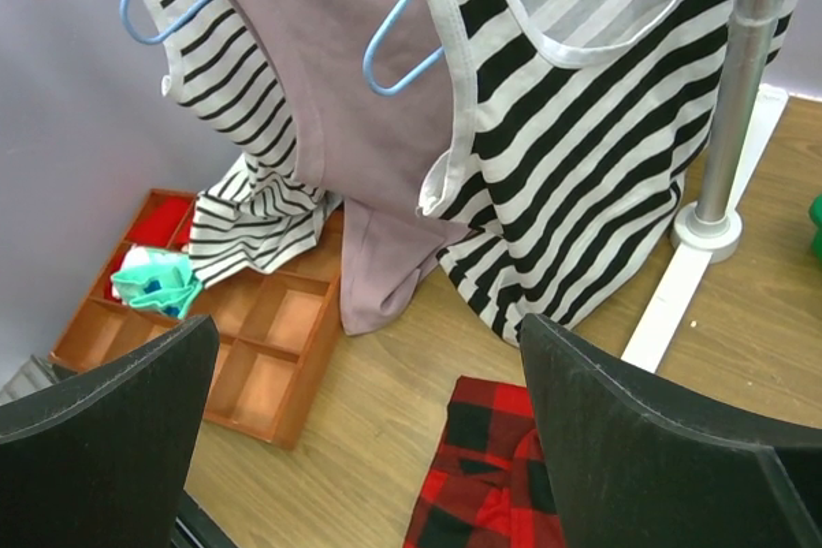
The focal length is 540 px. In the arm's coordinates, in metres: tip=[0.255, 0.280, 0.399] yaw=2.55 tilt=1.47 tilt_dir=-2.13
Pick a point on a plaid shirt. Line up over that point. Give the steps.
Plaid shirt: pixel (486, 526)
Going straight down, the gripper lands at: (515, 514)
Offset right in the image: about -0.025 m
Offset up in the image: about -0.007 m
Image right, in the arm's axes = (cos(yaw), sin(yaw)) = (cos(2.55), sin(2.55)) = (-0.830, 0.558)
Image up, in the arm's axes = (-sin(yaw), cos(yaw)) = (-0.558, -0.830)
Move = offset right * image right + offset up * image up = -0.025 * (-0.830, 0.558) + (-0.007) * (-0.558, -0.830) = (0.025, -0.008) m
New position = tip + move = (0.255, 0.280) + (0.025, -0.008) = (0.280, 0.272) m
Length of the move = sqrt(0.025^2 + (-0.008)^2) = 0.026 m
Already lined up (within 0.02 m)? 0.026 >= 0.02, so no
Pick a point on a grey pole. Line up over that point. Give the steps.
Grey pole: pixel (754, 18)
Going straight down, the gripper lands at: (515, 514)
Offset right in the image: about 0.202 m
Offset up in the image: about 0.230 m
Image right, in the arm's axes = (cos(yaw), sin(yaw)) = (cos(2.55), sin(2.55)) = (-0.830, 0.558)
Image up, in the arm's axes = (-sin(yaw), cos(yaw)) = (-0.558, -0.830)
Move = offset right * image right + offset up * image up = 0.202 * (-0.830, 0.558) + 0.230 * (-0.558, -0.830) = (-0.296, -0.078) m
New position = tip + move = (0.255, 0.280) + (-0.296, -0.078) = (-0.041, 0.202) m
Length of the move = sqrt((-0.296)^2 + (-0.078)^2) = 0.306 m
Already lined up (within 0.02 m)? 0.306 >= 0.02, so no
